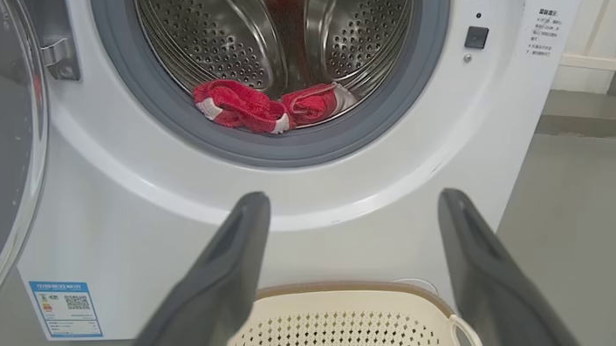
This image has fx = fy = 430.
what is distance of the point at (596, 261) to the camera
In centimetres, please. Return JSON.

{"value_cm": 79.9}

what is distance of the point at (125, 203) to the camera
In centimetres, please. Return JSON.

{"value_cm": 47.8}

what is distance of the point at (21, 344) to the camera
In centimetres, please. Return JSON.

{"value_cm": 61.2}

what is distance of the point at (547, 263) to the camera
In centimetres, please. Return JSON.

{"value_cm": 78.6}

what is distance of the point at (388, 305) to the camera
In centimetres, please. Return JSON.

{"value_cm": 56.2}

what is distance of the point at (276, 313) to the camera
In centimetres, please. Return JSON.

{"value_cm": 54.8}

